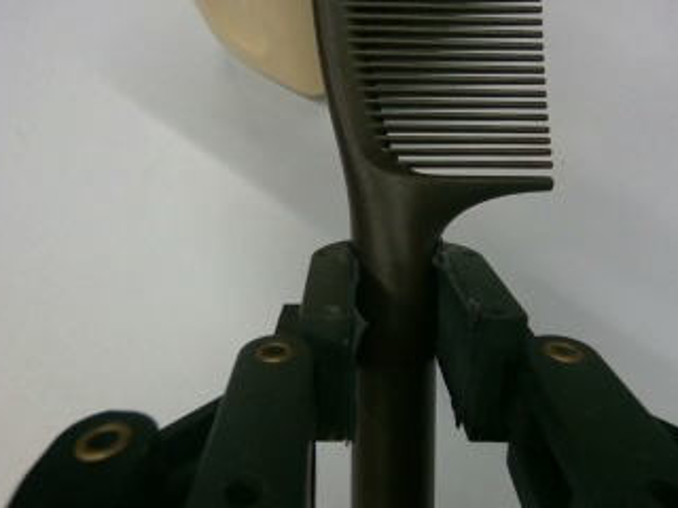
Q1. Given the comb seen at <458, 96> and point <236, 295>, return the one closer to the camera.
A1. Looks like the comb seen at <458, 96>.

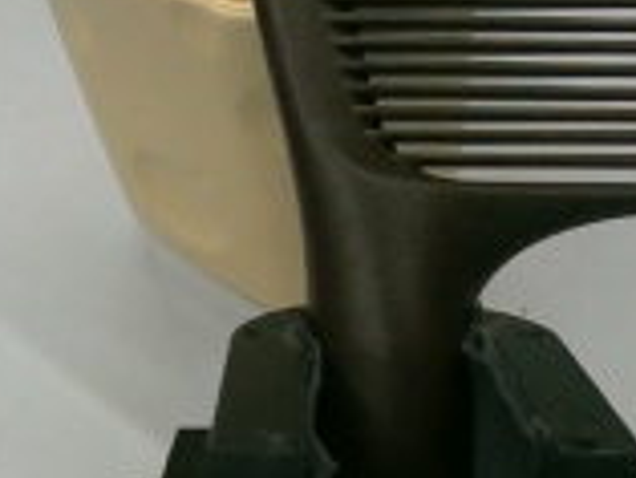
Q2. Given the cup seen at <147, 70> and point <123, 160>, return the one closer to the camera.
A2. Looks like the cup seen at <147, 70>.

